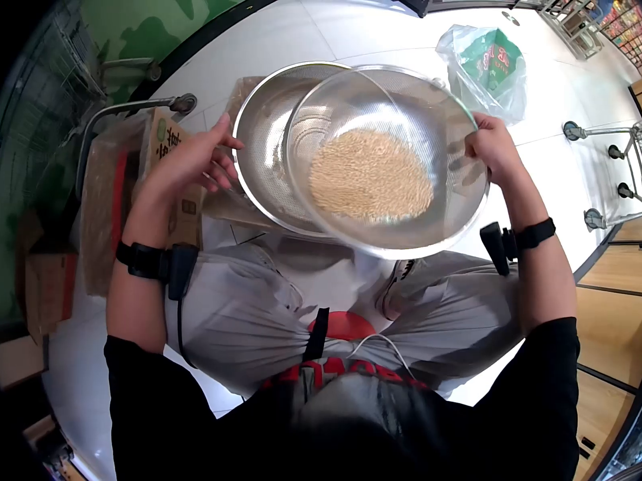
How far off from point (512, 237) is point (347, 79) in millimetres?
487

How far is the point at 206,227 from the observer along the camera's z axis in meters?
0.809

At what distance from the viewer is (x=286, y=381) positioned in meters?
0.305

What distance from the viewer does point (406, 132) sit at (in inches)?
14.40

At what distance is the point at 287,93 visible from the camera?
47.6 centimetres

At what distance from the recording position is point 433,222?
0.329 m

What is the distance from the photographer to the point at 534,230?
21.4cm

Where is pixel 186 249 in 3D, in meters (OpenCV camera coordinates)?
(-0.163, 0.011, 0.267)

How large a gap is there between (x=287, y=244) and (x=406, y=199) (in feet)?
1.621

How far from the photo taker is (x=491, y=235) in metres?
0.259

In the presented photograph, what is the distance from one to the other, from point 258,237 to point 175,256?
1.722 ft

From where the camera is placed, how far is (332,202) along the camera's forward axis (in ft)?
1.132

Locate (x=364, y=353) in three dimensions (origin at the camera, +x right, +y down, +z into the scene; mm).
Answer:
(82, 224, 443)

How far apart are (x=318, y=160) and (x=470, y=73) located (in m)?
0.381

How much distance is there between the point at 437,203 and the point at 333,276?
19.29 inches

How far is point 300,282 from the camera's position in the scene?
31.04 inches

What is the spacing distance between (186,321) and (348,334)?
0.495 metres

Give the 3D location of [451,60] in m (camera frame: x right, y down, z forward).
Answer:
(0.234, -0.341, 0.319)
